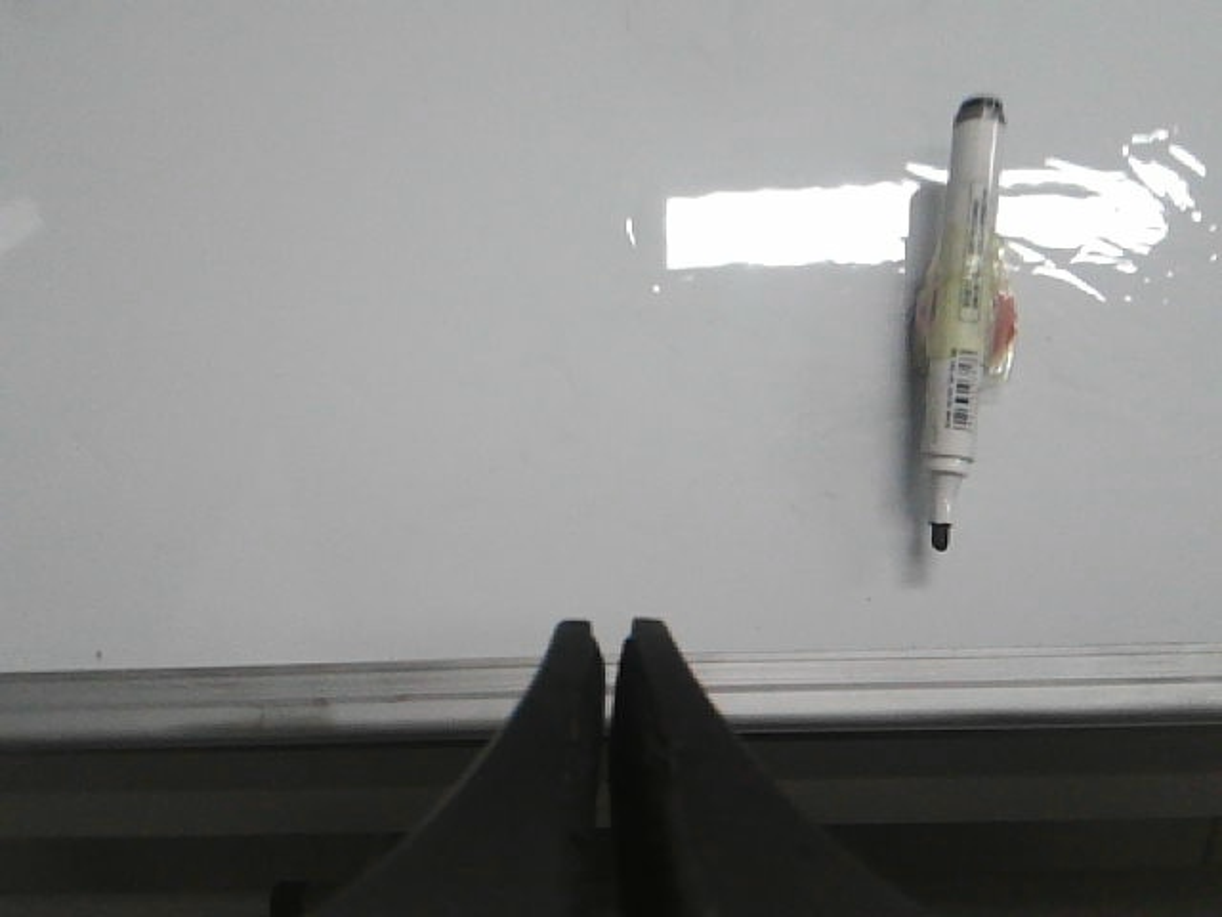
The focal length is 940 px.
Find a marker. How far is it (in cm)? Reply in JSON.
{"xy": [961, 277], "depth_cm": 27.9}
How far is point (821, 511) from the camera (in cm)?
28.6
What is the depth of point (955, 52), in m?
0.33
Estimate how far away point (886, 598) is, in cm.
27.9
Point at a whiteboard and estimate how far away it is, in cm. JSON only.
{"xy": [379, 373], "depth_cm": 29.9}
